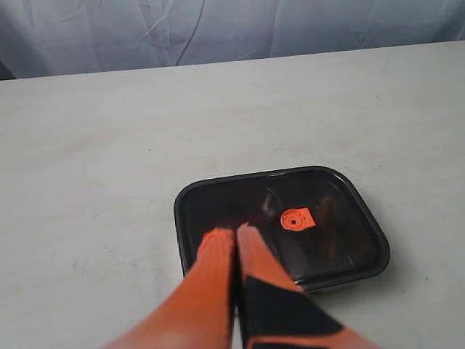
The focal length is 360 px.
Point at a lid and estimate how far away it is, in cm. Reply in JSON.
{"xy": [312, 235], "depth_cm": 43.8}
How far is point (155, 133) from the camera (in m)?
0.578
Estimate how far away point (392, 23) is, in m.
0.910
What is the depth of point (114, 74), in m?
0.684
